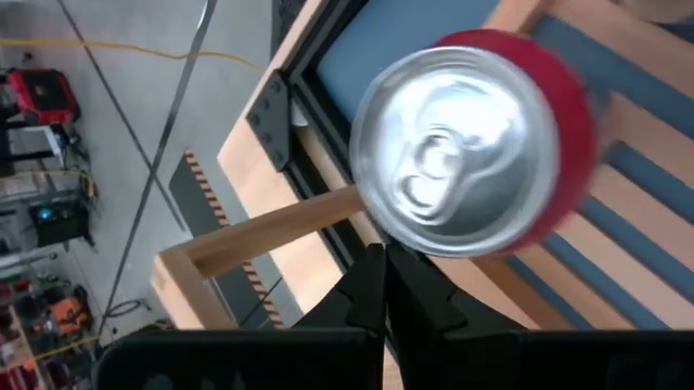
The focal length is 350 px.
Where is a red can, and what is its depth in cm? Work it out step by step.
Pixel: (466, 152)
Endpoints: (427, 49), (523, 246)
Apparent size = √((523 - 427)² + (246 - 49)²) = 219 px
Actual size ≈ 5.7 cm
Depth = focal length · actual size / apparent size = 350 · 5.7 / 219 = 9.1 cm
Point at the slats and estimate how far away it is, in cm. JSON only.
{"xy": [640, 217], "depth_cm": 17.1}
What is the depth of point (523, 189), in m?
0.083
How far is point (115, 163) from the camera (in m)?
2.951
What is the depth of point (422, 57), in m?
0.092
